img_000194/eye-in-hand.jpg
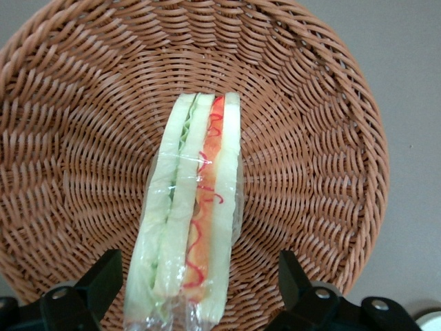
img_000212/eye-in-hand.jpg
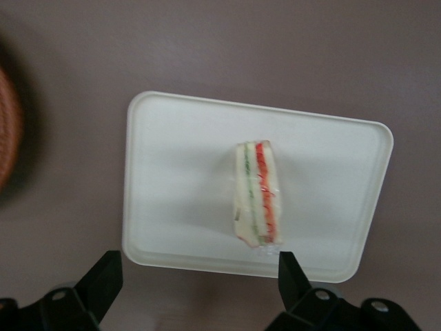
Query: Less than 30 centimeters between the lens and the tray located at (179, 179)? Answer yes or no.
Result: no
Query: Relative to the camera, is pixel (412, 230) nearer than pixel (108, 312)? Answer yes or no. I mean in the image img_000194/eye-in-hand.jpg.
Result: no
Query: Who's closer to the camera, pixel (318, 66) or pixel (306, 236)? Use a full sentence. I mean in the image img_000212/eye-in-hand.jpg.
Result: Of pixel (318, 66) and pixel (306, 236), the lower depth value goes to pixel (318, 66).
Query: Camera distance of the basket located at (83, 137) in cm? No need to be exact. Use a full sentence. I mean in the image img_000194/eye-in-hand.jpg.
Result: Relative to the camera, the basket located at (83, 137) sits at a depth of 22 centimeters.
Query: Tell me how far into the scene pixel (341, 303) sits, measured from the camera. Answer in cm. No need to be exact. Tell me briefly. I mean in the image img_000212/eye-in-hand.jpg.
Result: Pixel (341, 303) lies at roughly 10 centimeters from the camera.
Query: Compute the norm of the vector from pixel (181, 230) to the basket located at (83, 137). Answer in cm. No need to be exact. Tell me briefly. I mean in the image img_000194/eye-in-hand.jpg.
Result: Straight-line distance, pixel (181, 230) to the basket located at (83, 137): 14 centimeters.
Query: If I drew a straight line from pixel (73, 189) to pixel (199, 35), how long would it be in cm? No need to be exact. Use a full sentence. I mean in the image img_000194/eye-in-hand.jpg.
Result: Measured in 3D, the distance from pixel (73, 189) to pixel (199, 35) is 16 centimeters.
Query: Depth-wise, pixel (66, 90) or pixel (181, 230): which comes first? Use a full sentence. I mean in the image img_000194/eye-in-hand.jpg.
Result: Looking at pixel (66, 90) and pixel (181, 230), what sits nearer the lens is pixel (181, 230).
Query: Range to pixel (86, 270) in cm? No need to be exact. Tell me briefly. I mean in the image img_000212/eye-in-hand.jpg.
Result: By my estimate, pixel (86, 270) is 43 centimeters from the camera.
